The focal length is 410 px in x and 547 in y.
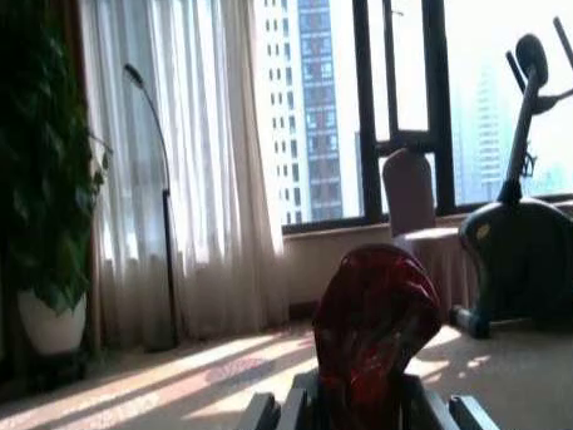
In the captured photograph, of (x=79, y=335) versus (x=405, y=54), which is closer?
(x=79, y=335)

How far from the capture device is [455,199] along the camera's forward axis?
10.094ft

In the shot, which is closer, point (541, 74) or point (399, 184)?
point (541, 74)

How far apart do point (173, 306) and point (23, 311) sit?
86.4 cm

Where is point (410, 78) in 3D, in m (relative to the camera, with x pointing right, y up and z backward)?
(0.952, 0.785, -3.089)

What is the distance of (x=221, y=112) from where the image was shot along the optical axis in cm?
297.7

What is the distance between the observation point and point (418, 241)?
247.2 cm

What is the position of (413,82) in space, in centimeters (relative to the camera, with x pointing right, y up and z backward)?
(97.2, 76.4, -308.8)

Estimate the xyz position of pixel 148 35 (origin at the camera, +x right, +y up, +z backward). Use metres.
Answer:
(-0.939, 0.924, -3.024)

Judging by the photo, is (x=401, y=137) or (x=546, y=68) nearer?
(x=546, y=68)

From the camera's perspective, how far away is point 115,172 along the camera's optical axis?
3001 mm

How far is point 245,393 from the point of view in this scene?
6.181 feet

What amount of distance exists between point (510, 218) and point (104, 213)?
104.27 inches

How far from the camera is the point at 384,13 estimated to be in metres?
3.100

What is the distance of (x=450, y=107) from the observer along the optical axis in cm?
307.2

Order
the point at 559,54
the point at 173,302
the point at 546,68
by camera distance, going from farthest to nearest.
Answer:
the point at 173,302
the point at 559,54
the point at 546,68

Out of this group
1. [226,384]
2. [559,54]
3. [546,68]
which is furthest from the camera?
[559,54]

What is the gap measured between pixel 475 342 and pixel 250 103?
190.3 centimetres

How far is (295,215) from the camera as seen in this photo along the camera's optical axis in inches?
123.04

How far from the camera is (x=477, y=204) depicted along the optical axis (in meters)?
3.057

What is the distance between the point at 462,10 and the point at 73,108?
271.7cm

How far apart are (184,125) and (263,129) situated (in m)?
0.547

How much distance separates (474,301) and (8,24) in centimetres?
276.3
